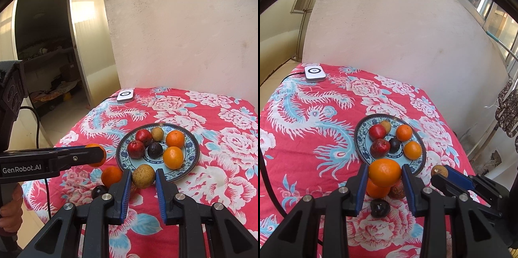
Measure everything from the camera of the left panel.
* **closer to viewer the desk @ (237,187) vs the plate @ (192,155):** the desk
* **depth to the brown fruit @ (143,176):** 0.113 m
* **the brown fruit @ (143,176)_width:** 0.024 m
